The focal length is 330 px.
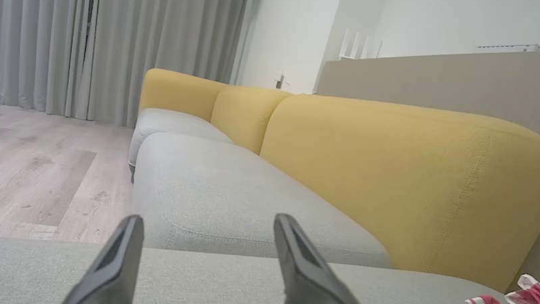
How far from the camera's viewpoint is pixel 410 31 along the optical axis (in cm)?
185.3

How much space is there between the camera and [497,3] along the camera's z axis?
1.473m

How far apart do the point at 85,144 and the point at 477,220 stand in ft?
7.715

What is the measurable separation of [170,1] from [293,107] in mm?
2490

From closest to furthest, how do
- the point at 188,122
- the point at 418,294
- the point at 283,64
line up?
the point at 418,294 < the point at 188,122 < the point at 283,64

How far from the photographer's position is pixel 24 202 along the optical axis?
1140 mm

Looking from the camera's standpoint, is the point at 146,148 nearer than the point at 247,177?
No

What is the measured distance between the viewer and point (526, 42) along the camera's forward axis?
1337mm

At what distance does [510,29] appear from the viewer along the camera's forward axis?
1400 mm

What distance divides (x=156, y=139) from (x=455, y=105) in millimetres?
1078

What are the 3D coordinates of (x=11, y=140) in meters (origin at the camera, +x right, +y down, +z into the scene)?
(-1.657, -0.099, 1.876)

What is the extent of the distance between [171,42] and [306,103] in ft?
8.091

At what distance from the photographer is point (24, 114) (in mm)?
2698

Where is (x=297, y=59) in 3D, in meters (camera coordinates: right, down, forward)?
(0.163, -0.594, 2.314)

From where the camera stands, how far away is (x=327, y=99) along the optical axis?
4.686 ft

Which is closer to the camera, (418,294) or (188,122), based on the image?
(418,294)

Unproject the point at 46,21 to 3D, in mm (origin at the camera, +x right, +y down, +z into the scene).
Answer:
(-2116, -1271, 2949)

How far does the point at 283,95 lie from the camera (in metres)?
1.804

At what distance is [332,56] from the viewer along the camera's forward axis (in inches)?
80.04

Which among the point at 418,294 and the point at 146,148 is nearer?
the point at 418,294

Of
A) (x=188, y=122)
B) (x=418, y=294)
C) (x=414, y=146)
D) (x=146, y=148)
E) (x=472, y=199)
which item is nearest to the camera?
(x=418, y=294)

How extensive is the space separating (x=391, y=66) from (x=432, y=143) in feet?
2.451

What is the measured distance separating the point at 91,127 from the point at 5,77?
1.007 meters
